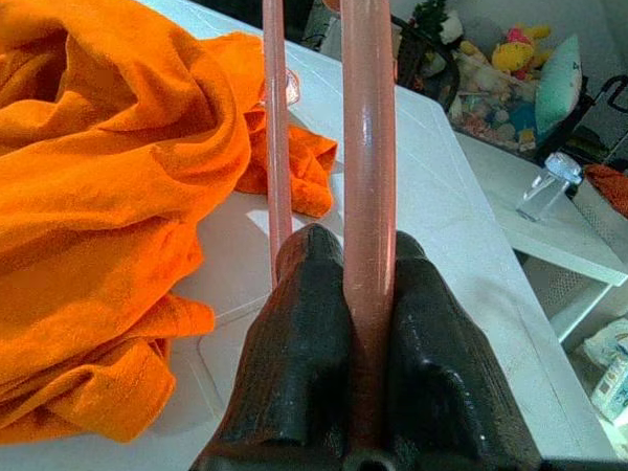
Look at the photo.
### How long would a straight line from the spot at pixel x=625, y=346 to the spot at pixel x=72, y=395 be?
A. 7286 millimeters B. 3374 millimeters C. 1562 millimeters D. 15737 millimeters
C.

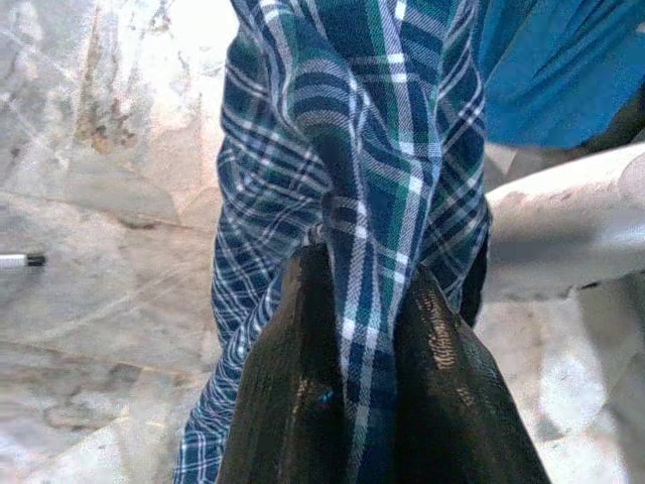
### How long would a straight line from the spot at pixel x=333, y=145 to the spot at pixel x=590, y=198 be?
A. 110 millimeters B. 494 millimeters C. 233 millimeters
C.

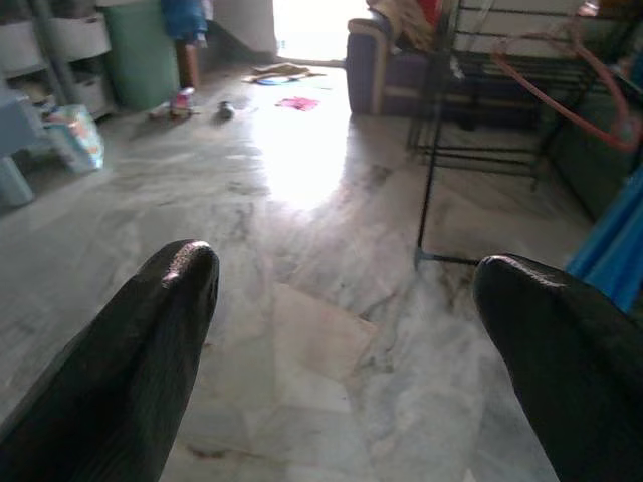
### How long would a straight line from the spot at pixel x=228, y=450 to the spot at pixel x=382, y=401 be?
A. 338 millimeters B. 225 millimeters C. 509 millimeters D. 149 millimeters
A.

